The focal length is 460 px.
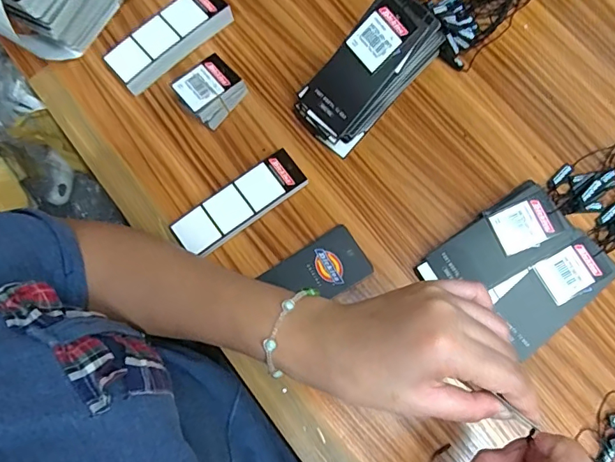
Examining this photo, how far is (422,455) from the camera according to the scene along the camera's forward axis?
0.345m

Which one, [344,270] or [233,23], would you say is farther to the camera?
[233,23]

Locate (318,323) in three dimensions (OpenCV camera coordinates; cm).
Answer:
(0.7, 5.3, 25.5)

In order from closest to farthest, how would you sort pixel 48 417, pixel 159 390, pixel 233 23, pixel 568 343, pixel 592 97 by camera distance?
1. pixel 48 417
2. pixel 159 390
3. pixel 568 343
4. pixel 592 97
5. pixel 233 23

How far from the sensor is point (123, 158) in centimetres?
44.8

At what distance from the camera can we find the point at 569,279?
35.1cm

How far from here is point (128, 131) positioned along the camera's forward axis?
1.481 feet

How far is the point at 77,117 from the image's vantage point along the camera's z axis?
46.1cm

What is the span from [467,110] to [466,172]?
62mm

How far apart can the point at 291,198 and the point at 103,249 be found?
0.162 meters

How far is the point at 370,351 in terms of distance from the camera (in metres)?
0.227

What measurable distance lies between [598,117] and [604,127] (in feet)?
0.039

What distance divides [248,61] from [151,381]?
0.333m

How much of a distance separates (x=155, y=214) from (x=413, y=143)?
24.3cm

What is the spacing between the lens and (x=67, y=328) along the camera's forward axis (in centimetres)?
23.4

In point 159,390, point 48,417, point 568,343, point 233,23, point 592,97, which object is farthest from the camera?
point 233,23

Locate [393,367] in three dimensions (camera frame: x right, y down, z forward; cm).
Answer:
(4.3, 6.8, 21.9)

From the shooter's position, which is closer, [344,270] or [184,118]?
[344,270]

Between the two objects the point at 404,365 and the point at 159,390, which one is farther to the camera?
the point at 159,390

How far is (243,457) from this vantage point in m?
0.340

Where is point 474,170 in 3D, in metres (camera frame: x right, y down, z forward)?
(0.153, -0.054, 0.412)

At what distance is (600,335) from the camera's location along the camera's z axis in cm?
36.3
